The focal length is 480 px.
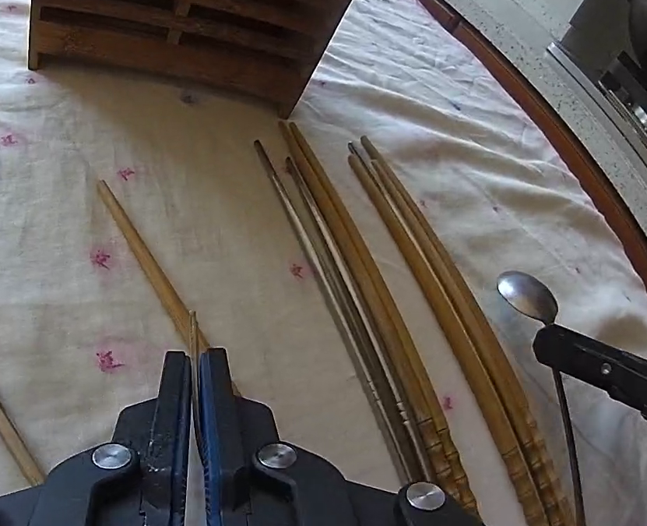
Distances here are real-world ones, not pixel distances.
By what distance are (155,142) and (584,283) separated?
0.306 m

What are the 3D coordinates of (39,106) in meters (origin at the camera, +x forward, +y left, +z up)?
(0.171, 0.118, 0.068)

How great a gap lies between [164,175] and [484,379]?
0.164m

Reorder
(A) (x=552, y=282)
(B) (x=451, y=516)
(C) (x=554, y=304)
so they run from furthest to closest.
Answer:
(A) (x=552, y=282) → (C) (x=554, y=304) → (B) (x=451, y=516)

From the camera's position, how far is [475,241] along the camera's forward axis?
0.269m

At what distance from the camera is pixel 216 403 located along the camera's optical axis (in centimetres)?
9.5

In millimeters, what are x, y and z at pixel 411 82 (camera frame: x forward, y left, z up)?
(362, -76, 140)

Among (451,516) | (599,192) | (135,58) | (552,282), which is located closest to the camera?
(451,516)

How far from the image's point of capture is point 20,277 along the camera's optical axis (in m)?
0.129

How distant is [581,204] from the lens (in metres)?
0.401

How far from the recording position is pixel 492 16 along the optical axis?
0.504 m

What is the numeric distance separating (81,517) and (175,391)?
0.142 feet

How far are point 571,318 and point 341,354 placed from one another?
0.608 feet

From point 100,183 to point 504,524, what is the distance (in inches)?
8.43

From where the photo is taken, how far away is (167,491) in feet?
0.237

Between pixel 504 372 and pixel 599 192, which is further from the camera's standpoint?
pixel 599 192

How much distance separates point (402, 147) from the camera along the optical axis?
28.6 centimetres

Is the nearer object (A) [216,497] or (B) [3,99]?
(A) [216,497]

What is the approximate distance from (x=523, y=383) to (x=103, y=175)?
21.5 cm

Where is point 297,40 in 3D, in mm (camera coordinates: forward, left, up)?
(215, 8, 106)

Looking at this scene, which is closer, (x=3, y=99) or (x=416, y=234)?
(x=3, y=99)

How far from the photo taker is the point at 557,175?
0.411 metres

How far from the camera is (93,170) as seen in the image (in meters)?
0.167
